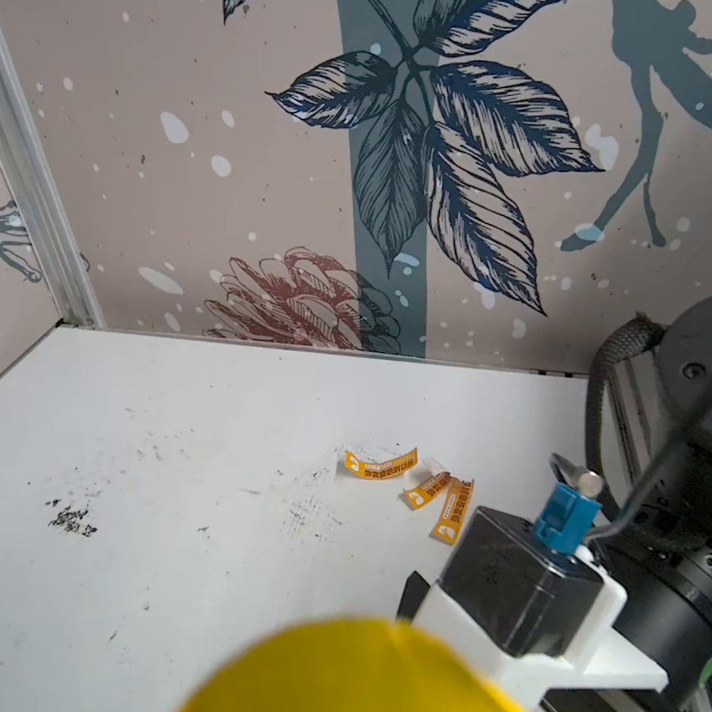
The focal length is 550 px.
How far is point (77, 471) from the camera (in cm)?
55.1
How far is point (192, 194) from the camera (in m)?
0.66
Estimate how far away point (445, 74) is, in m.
0.51
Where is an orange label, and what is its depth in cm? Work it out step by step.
Location: (371, 470)
Endpoints: (345, 466), (417, 463)
Size in the image = sqrt((417 - 345)**2 + (466 - 463)**2) = 72 px
Real size ~ 6.8 cm
Distance from the camera = focal length * real size / size in the image = 550 * 6.8 / 72 = 51.9 cm
